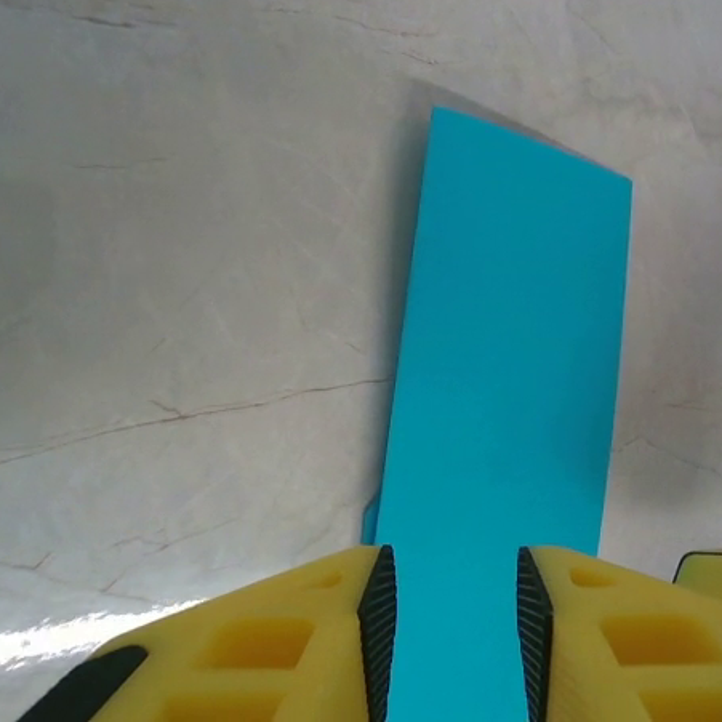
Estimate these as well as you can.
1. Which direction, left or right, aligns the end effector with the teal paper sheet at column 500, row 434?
right
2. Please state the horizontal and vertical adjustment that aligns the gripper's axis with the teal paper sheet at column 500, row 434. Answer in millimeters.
right 15mm, down 38mm
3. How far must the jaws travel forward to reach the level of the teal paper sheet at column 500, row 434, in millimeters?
92mm
